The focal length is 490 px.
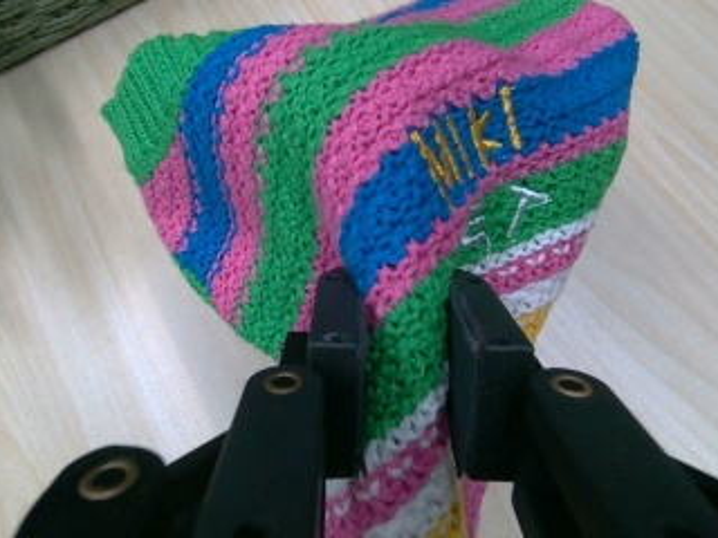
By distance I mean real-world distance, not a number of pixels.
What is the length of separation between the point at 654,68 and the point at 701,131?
1.68 inches

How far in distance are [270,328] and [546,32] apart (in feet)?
0.307

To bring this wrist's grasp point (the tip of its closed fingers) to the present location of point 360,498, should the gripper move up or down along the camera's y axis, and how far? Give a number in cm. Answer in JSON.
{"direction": "down", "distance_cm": 3.4}

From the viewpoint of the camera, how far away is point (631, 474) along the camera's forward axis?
0.051 m

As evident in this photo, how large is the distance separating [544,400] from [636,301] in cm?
19.0

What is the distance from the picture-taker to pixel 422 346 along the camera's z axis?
0.280 feet

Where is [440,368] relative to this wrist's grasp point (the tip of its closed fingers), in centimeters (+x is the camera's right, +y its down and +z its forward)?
(0.8, 1.1, -2.6)

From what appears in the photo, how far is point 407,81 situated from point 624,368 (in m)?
0.186

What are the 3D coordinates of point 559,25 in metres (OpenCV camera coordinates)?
(0.046, -0.056, 0.112)

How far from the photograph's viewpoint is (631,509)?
47mm

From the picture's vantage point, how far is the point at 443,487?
90 mm

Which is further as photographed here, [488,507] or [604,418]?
[488,507]

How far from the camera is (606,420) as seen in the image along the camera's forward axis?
2.38 inches

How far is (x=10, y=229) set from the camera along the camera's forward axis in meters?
0.263

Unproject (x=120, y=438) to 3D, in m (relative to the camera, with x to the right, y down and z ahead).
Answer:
(-0.111, 0.079, 0.224)

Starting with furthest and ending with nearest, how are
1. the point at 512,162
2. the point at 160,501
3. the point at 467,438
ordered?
1. the point at 512,162
2. the point at 467,438
3. the point at 160,501

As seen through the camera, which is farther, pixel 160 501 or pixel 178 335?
pixel 178 335

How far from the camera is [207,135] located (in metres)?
0.109

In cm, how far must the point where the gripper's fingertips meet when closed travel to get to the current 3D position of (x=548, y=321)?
13.9

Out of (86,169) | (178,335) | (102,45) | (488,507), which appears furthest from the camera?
(102,45)

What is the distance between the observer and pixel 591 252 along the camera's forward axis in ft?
0.764

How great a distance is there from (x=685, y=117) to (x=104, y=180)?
310 millimetres

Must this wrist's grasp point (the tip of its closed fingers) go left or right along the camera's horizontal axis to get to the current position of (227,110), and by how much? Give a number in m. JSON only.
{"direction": "left", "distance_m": 0.034}

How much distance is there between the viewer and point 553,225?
0.105 meters

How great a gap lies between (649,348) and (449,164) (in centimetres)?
18.0

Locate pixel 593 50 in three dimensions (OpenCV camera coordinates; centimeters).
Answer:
(5.0, -4.7, 10.5)

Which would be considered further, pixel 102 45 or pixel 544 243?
pixel 102 45
